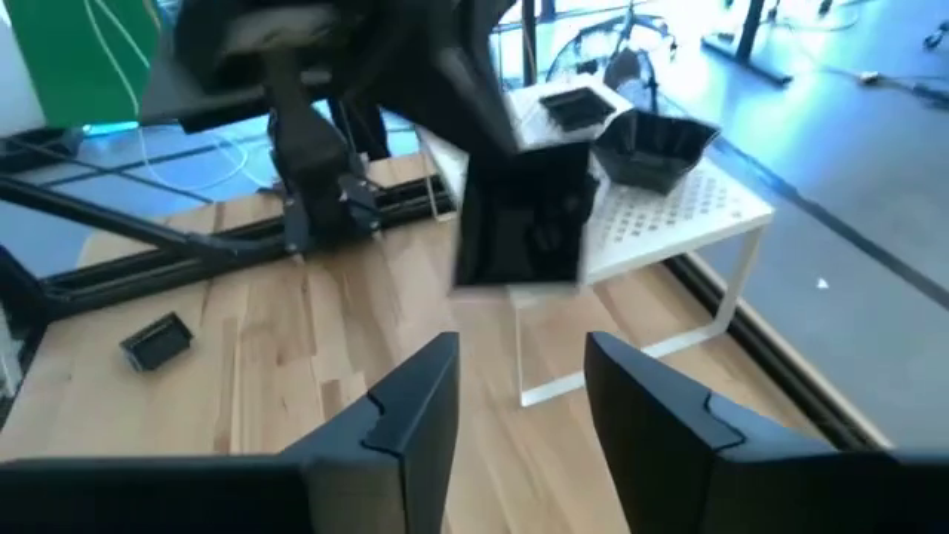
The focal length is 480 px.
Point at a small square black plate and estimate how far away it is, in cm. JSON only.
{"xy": [579, 109], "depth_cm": 51.6}
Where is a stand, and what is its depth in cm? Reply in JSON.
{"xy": [733, 52], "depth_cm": 293.3}
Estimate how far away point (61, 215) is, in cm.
51.4
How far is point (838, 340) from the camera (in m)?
1.458
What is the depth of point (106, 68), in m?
2.525
